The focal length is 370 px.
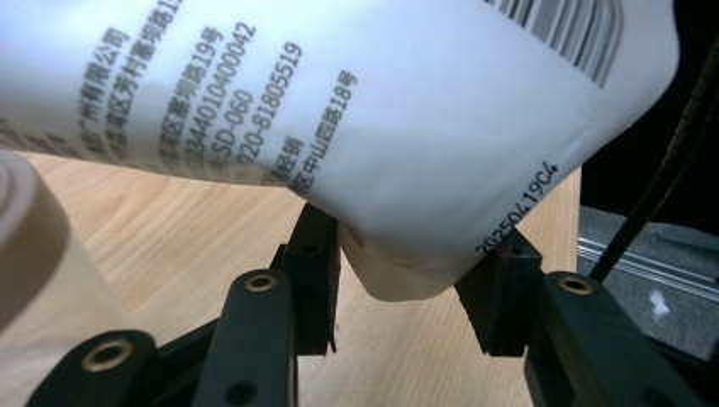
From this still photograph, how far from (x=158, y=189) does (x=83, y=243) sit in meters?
0.054

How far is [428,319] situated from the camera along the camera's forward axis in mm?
168

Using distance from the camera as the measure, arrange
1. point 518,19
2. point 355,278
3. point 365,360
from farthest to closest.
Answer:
point 355,278 → point 365,360 → point 518,19

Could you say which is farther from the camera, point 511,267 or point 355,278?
point 355,278

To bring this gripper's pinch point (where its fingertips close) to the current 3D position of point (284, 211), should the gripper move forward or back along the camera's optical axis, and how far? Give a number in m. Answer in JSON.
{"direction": "forward", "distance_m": 0.112}

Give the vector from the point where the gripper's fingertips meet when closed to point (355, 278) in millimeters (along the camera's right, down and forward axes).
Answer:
(-12, 30, 72)

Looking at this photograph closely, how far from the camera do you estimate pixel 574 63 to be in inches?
2.61

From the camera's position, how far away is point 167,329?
160mm

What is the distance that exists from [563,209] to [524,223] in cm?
3.3

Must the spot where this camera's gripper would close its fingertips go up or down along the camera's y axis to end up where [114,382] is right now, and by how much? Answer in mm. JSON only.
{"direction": "down", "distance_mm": 17}

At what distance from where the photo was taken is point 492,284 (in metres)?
0.075

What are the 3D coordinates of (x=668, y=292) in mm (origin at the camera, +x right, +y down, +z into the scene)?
(851, 244, 1005)

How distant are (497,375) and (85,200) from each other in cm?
25.1

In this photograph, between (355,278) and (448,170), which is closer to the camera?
(448,170)

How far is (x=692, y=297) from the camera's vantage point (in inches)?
39.17

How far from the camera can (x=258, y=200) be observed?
0.233 meters

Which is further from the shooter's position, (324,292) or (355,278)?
(355,278)

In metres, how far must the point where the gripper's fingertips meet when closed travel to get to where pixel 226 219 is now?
0.137

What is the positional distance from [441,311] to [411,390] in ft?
0.135

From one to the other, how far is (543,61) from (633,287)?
1222 mm

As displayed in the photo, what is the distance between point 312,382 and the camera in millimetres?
144

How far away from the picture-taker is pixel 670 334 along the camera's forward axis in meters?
0.905

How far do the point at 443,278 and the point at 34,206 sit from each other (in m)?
0.094

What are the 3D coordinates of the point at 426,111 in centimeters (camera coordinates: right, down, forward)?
(1.2, -1.7, 6.6)

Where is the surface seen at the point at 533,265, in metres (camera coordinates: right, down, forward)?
(0.034, 0.012, 0.073)

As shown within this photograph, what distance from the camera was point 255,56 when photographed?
2.38 inches

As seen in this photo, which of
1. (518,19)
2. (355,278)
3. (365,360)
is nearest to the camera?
(518,19)
